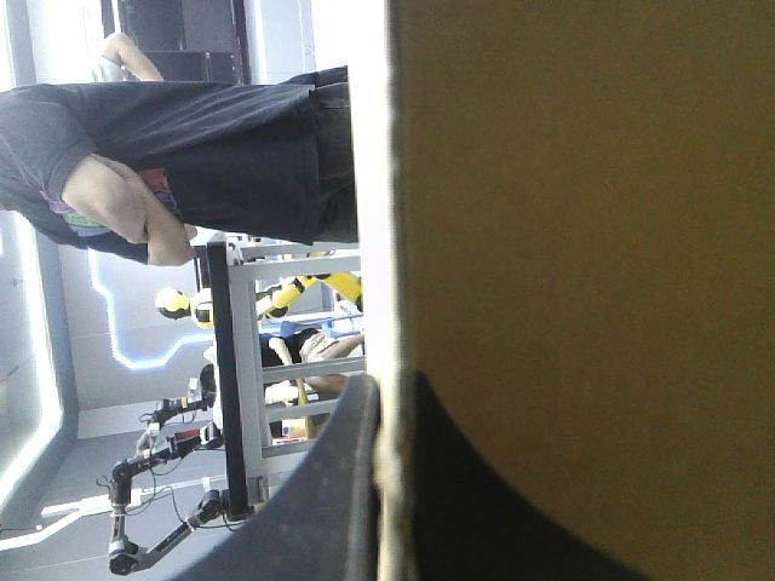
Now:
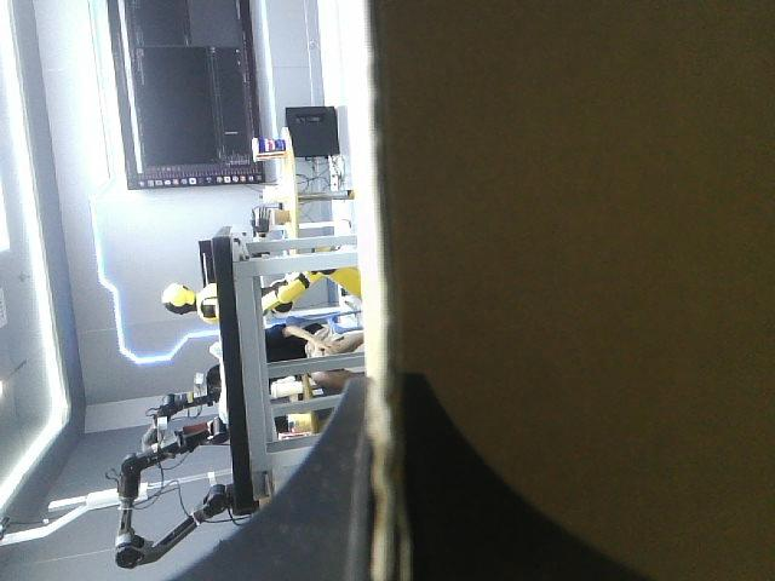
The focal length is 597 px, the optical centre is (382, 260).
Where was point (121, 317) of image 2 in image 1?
[115, 322]
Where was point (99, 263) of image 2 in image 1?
[93, 268]
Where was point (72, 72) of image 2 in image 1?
[65, 76]
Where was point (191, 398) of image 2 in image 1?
[186, 403]
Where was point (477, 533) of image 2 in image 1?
on the gripper
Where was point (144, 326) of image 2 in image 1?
[138, 331]
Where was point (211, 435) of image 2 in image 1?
[205, 440]
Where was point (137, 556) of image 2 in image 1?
[131, 562]
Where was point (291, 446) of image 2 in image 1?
[286, 450]
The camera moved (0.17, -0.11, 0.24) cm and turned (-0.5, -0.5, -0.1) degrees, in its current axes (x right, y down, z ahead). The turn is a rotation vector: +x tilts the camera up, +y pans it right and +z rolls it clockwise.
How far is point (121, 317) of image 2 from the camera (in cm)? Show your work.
Match in image 1: (115, 322)
Lens distortion: small
Corrected for the turn = (115, 322) rotated by (0.5, 0.5, 0.1) degrees = (121, 316)
Parallax in y = 316 − 317 = -1 px, too small to triangulate
Depth ≈ 563.1 cm
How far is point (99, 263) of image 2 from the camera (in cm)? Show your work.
Match in image 1: (93, 268)
Lens distortion: small
Corrected for the turn = (93, 268) rotated by (0.5, 0.5, 0.1) degrees = (99, 262)
Parallax in y = 262 − 263 = -1 px, too small to triangulate
Depth ≈ 555.1 cm
